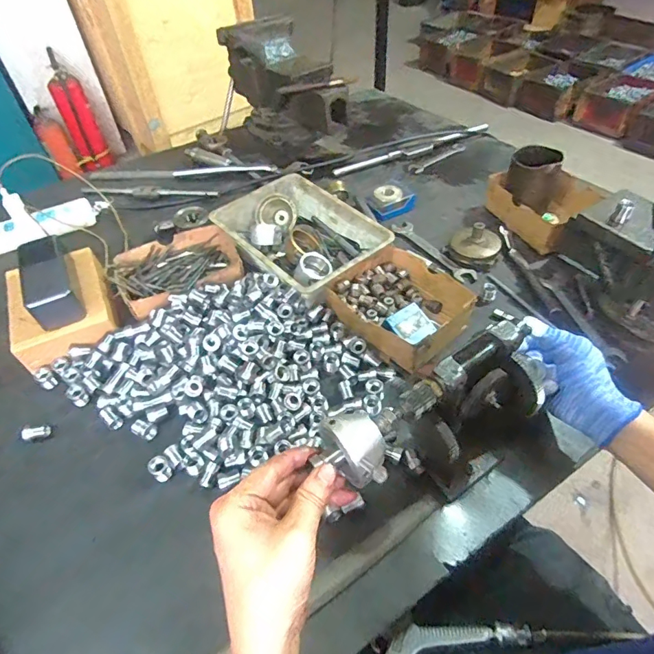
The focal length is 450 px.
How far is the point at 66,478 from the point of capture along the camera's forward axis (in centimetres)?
50.9

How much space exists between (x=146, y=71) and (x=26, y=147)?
2.080 ft

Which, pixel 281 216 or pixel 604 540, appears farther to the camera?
pixel 604 540

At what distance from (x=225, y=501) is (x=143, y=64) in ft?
6.737

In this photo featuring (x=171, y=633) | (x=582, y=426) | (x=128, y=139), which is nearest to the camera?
(x=171, y=633)

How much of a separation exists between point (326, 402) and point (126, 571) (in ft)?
0.854

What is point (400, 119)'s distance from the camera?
108.3cm

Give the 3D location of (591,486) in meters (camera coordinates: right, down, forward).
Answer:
(0.616, 0.372, 1.041)

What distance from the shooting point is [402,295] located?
2.079 ft

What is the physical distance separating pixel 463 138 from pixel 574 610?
847 millimetres

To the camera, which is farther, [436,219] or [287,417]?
[436,219]

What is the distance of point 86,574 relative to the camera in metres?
0.437

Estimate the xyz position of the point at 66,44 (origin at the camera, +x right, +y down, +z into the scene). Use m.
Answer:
(-1.080, -1.171, 1.855)

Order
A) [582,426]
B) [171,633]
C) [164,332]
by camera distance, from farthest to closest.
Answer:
[164,332], [582,426], [171,633]

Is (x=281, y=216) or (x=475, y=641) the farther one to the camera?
(x=281, y=216)

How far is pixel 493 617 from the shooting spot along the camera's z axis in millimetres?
480

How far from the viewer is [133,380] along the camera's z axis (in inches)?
21.96

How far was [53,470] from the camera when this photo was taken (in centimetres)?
51.4

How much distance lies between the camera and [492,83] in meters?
2.488

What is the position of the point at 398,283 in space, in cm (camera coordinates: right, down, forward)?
(10.1, -6.2, 63.4)

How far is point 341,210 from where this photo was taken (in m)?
0.708

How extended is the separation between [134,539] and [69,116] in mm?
2128

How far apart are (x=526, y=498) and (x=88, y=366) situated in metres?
0.534
